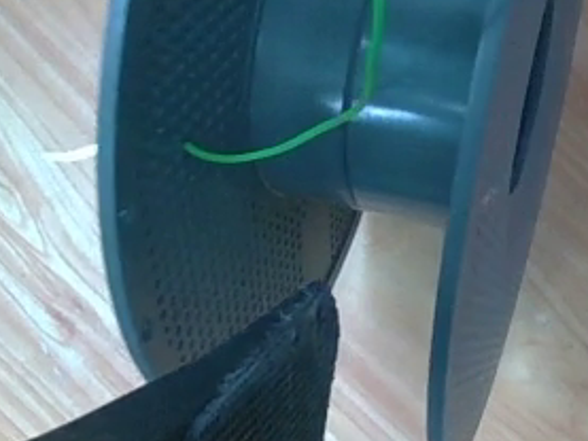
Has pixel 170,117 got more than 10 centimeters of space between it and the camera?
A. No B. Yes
B. Yes
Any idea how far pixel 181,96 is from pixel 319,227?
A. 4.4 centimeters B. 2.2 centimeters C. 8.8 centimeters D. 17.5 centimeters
C. 8.8 centimeters
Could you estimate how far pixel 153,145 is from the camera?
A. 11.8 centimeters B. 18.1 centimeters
B. 18.1 centimeters
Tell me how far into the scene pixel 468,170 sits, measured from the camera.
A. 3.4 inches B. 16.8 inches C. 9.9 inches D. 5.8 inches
D. 5.8 inches
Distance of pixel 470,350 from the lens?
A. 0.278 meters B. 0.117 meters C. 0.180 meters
C. 0.180 meters
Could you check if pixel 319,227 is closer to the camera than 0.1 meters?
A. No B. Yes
A. No
